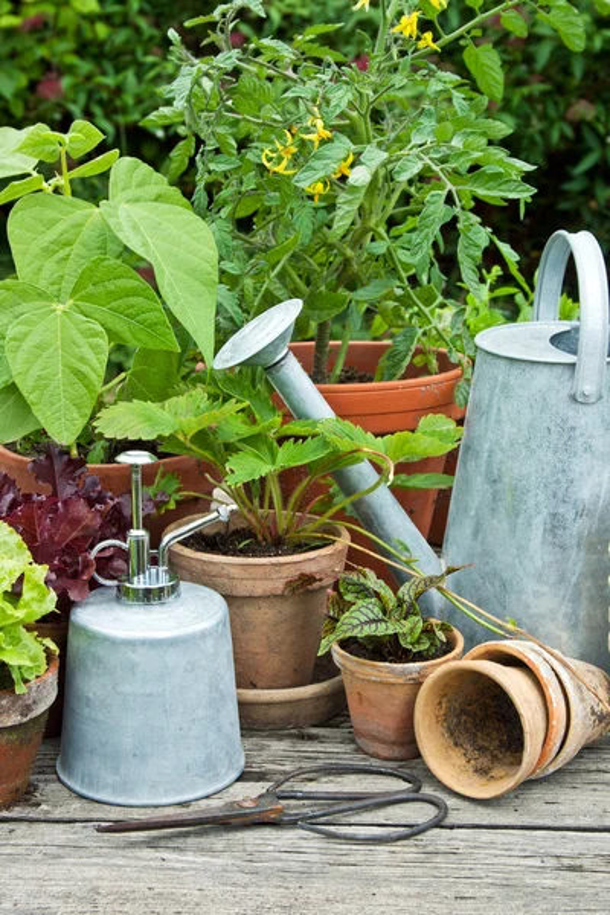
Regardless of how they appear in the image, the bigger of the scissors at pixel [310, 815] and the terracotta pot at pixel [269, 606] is the scissors.
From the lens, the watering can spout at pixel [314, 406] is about 4 feet away.
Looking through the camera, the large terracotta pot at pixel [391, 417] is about 4 feet away.
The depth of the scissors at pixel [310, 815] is 4 feet.
